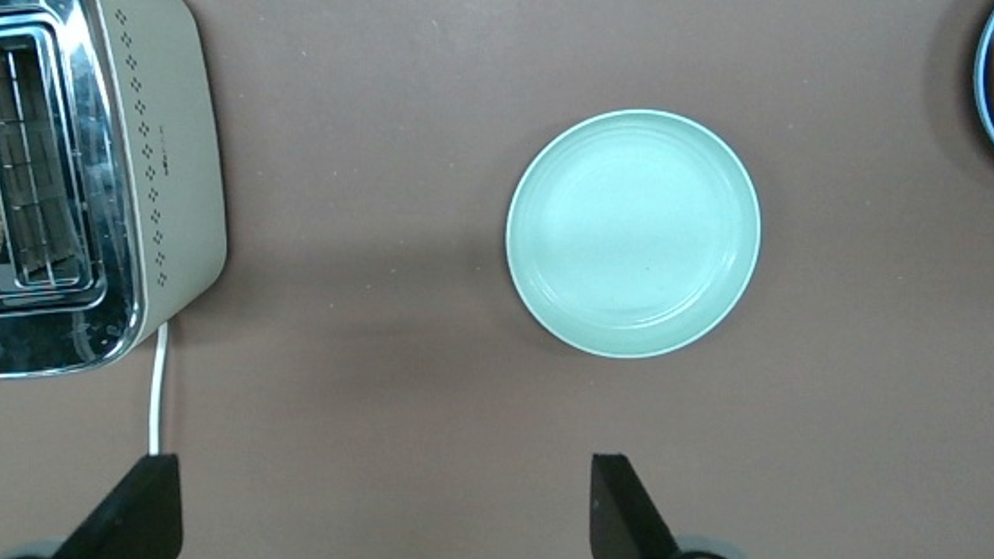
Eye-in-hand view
Prompt: If the hand keeps moving straight where it points, how far until the fingertips are level with the toaster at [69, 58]? No need to be exact.
Response: The approach depth from the fingertips to the toaster is about 0.22 m.

Prompt: Gripper-to-blue plate at [635, 216] alignment offset, please. No need to be exact.
Response: The horizontal and vertical correction to target the blue plate at [635, 216] is 0.17 m right and 0.02 m up.

Prompt: What lateral offset do the fingertips have to make up to be aligned with the toaster? No need to be exact.
Response: The left-right offset of the toaster with respect to the end effector is 0.18 m left.

Prompt: how far do I still have to push forward to be even with the blue plate at [635, 216]
No need to be exact.
Response: Only counting the approach direction, the blue plate at [635, 216] is forward of the fingertip plane by 0.40 m.

